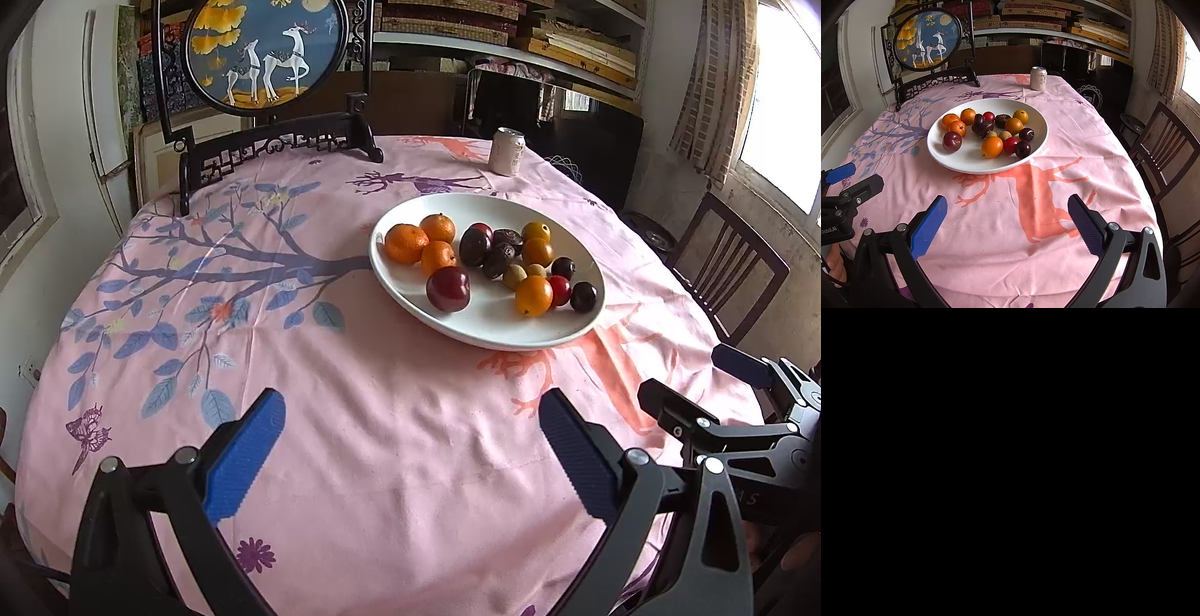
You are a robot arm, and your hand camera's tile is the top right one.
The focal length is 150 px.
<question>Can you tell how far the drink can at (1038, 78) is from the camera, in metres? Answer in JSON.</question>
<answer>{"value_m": 0.491}</answer>
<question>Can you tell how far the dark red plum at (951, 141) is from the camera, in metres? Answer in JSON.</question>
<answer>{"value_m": 0.256}</answer>
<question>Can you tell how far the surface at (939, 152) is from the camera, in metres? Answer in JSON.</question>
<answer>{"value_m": 0.262}</answer>
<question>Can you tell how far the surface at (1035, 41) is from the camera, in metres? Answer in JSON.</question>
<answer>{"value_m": 1.020}</answer>
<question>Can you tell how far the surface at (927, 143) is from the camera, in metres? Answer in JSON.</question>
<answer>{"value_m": 0.256}</answer>
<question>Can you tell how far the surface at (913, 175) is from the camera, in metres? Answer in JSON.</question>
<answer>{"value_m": 0.242}</answer>
